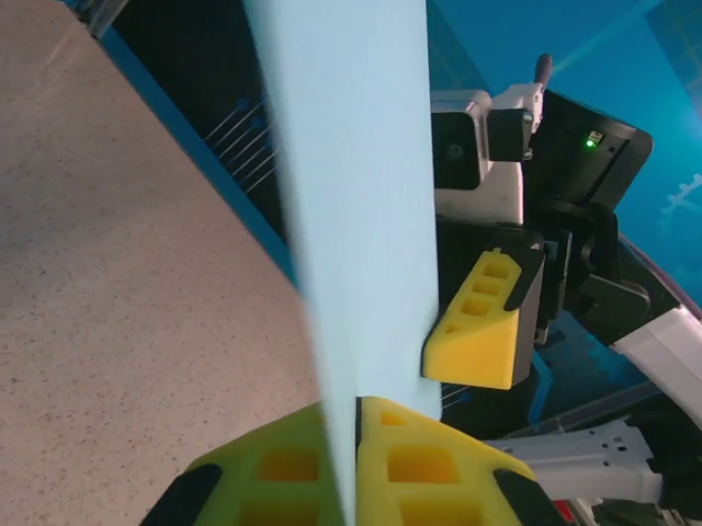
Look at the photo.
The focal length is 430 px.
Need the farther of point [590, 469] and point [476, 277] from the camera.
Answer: point [590, 469]
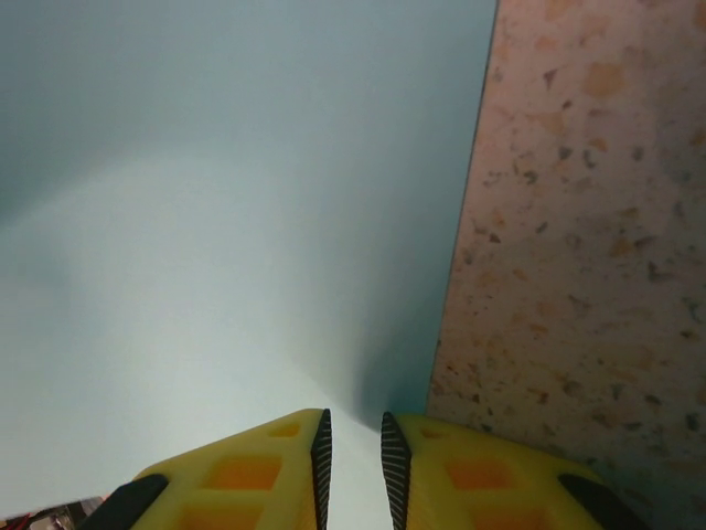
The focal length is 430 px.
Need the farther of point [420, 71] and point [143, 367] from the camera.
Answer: point [143, 367]
